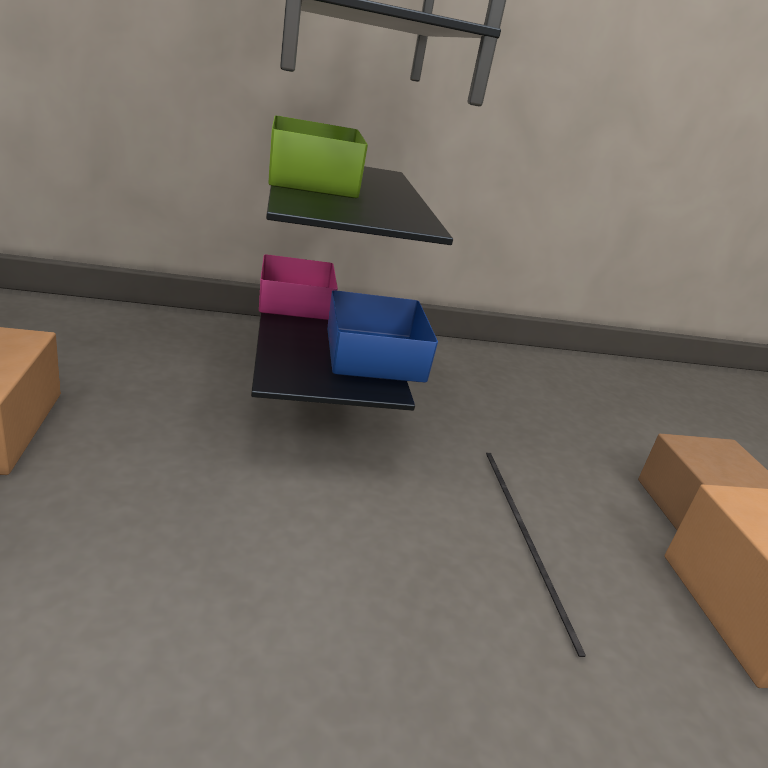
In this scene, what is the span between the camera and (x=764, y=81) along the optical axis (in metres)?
2.96

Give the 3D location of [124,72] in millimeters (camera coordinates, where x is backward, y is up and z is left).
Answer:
(-2618, 1306, 1088)

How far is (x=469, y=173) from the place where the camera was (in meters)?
3.00

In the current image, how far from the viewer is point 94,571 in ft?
5.22

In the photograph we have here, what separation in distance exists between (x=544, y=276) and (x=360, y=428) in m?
1.51

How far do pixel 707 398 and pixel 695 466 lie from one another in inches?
49.62

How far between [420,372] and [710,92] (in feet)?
7.16

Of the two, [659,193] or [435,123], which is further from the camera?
[659,193]

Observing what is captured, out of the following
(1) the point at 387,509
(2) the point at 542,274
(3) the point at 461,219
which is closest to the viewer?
(1) the point at 387,509

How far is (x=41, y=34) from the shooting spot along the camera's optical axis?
2.52 metres

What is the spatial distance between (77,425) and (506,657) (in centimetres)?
154.9

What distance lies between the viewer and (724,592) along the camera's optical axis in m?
1.77

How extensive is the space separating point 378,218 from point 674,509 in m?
1.45

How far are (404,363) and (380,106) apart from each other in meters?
1.44

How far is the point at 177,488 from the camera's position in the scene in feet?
6.30

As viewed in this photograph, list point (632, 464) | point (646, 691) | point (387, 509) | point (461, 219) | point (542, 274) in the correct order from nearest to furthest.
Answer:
point (646, 691), point (387, 509), point (632, 464), point (461, 219), point (542, 274)

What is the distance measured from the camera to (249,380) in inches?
101.50

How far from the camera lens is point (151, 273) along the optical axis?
2989mm

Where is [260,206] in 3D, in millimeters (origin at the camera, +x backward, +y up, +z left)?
(-2954, 840, 584)

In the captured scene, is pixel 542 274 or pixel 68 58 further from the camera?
pixel 542 274

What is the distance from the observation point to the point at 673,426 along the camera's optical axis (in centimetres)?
288.3

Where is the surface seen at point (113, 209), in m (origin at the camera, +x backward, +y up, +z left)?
(-2.878, 0.804, 1.247)

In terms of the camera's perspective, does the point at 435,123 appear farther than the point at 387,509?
Yes
